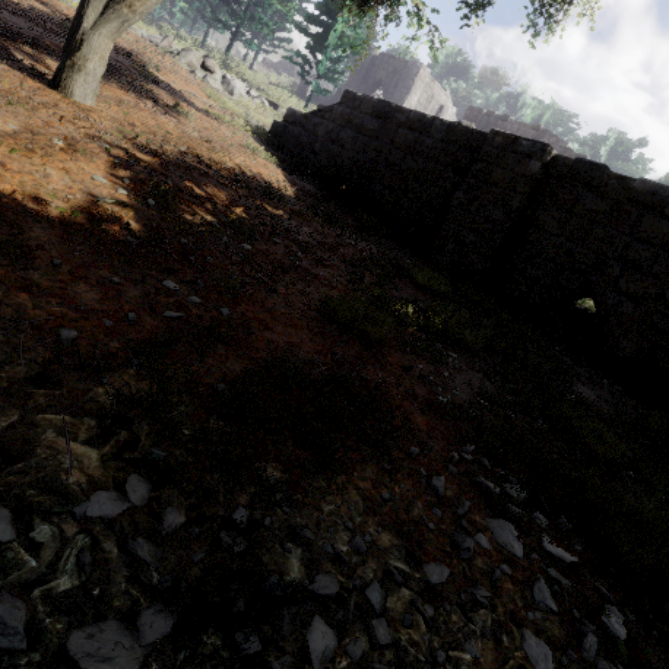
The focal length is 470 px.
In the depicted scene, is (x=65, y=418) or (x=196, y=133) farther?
(x=196, y=133)

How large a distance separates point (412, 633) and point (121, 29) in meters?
7.80

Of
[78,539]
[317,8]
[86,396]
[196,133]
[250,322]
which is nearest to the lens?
[78,539]

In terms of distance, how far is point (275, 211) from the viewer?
749 centimetres

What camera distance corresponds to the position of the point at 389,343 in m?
4.87

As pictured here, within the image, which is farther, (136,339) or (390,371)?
(390,371)

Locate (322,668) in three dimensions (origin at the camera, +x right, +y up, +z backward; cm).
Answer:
(-4, -130, -193)

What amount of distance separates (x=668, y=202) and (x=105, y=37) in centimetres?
885

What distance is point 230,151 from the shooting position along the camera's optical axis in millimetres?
8752

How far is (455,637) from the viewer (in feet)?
7.46

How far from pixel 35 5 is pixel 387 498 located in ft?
46.8

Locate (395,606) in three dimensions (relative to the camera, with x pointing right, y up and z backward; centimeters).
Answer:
(30, -129, -229)

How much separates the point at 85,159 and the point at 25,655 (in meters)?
4.75

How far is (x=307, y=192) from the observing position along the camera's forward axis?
1003cm

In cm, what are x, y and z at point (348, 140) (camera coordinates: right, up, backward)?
(37, 498, -1168)

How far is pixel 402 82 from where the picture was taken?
108ft

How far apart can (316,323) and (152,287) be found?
1.53 meters

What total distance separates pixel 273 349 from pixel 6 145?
3.17 metres

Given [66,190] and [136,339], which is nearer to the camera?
[136,339]

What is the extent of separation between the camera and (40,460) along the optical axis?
220cm

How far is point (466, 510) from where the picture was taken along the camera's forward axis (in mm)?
3051

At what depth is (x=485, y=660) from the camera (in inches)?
87.9

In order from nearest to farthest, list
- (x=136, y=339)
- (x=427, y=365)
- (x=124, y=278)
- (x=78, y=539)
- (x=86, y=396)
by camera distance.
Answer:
(x=78, y=539)
(x=86, y=396)
(x=136, y=339)
(x=124, y=278)
(x=427, y=365)
